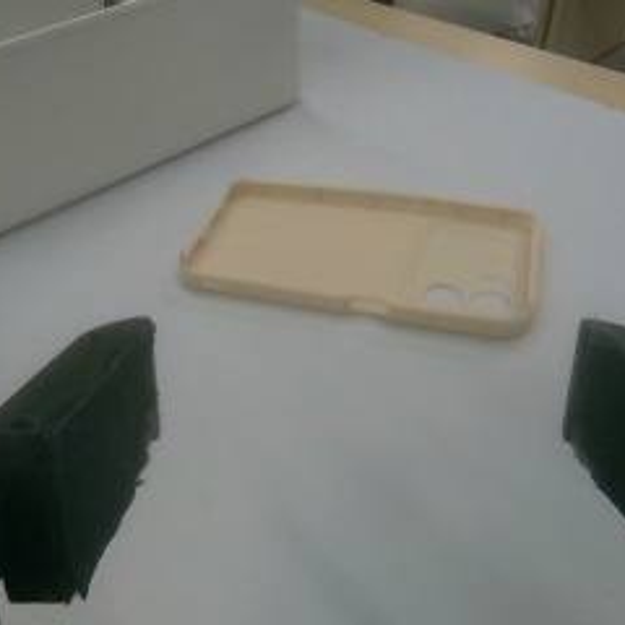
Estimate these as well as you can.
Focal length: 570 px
Prompt: Give an estimate of the overall length of the beige case. Report lengths in centimetres. Just the number.
Response: 17

Prompt: Based on this photo, what's the distance between the beige case @ (360,253) and the white bin @ (58,118), in centimetres? Just the number.
Response: 17

